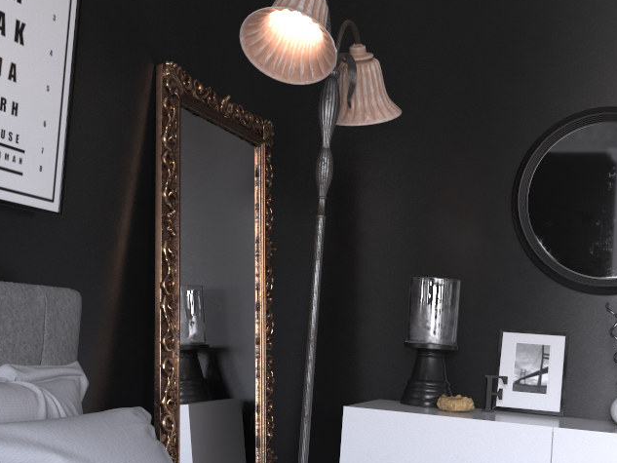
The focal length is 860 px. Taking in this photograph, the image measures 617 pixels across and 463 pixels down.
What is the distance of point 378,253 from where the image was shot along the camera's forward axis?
4.56 m

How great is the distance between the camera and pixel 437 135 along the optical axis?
14.8 ft

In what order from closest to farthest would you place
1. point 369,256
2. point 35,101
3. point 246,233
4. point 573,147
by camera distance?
point 35,101
point 246,233
point 573,147
point 369,256

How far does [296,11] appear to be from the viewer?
2.67 metres

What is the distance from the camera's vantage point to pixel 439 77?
4558 mm

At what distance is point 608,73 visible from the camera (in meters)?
4.24

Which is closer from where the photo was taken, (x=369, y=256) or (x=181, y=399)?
(x=181, y=399)

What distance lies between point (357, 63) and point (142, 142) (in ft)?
2.91

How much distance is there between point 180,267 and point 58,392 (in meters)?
1.08

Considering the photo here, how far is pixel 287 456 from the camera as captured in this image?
4600 mm

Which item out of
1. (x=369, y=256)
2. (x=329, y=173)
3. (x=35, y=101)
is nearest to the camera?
(x=35, y=101)

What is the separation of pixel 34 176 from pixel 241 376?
4.90 ft

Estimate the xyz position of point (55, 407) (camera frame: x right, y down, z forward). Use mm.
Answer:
(-645, 451, 2228)

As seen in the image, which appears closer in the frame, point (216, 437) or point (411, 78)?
point (216, 437)

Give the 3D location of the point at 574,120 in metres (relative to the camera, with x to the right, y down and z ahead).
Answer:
(1.31, -0.55, 4.21)

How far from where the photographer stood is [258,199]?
4061 mm

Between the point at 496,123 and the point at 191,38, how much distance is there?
1.67 metres

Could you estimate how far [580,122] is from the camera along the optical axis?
421 cm

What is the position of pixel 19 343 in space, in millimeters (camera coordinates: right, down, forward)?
(-788, 307, 2398)

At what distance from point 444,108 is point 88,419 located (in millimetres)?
2988

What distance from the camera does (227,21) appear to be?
152 inches

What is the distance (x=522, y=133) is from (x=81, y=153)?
2.34 m

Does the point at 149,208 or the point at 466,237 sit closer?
the point at 149,208
